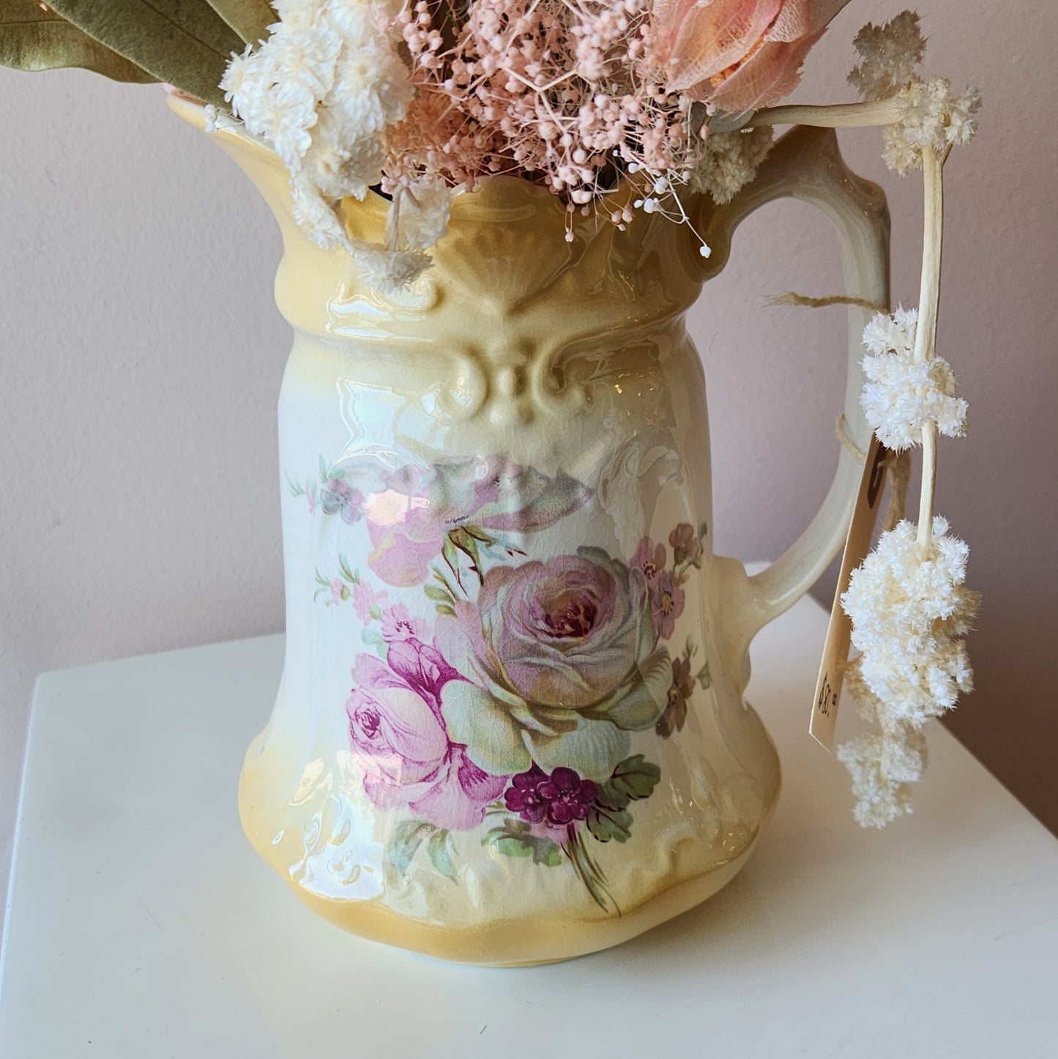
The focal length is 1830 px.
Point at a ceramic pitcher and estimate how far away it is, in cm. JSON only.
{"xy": [522, 576], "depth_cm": 41.5}
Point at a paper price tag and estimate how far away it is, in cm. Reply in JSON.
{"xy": [837, 613], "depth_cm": 43.0}
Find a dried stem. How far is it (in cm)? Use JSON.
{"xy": [928, 328], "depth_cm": 38.4}
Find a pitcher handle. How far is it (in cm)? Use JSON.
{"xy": [870, 283], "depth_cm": 44.6}
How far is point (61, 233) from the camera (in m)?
0.576
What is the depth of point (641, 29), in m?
0.350
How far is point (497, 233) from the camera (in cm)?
38.9
